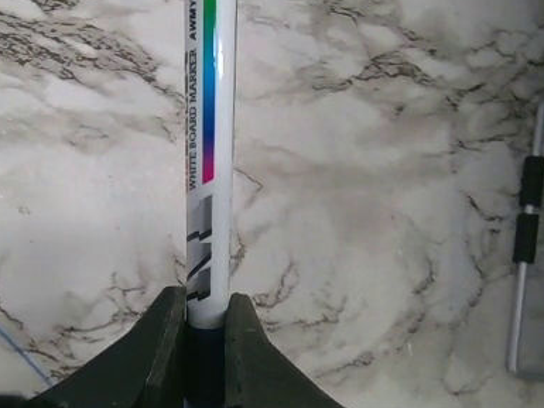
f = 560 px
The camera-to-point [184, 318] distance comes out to 127 mm.
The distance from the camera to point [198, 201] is 119 mm.
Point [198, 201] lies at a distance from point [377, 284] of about 158 mm.
